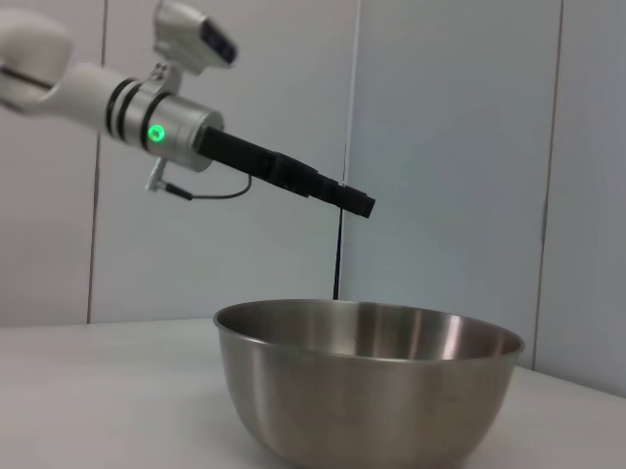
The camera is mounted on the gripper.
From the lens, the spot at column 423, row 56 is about 85.5cm away.
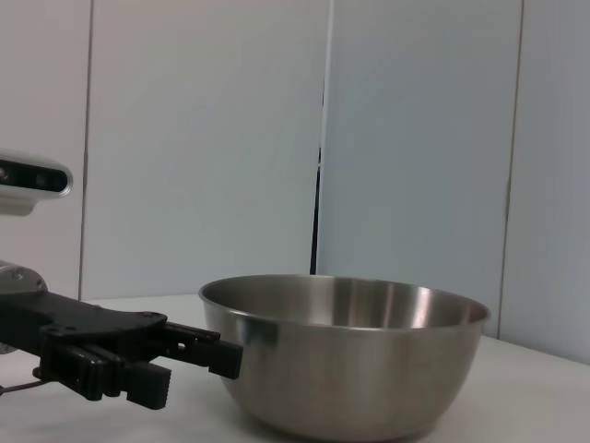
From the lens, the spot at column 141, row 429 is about 41.2cm away.
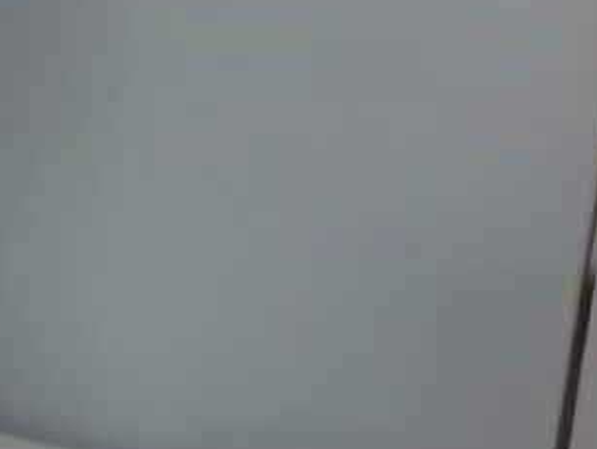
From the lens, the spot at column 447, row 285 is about 51.2cm away.
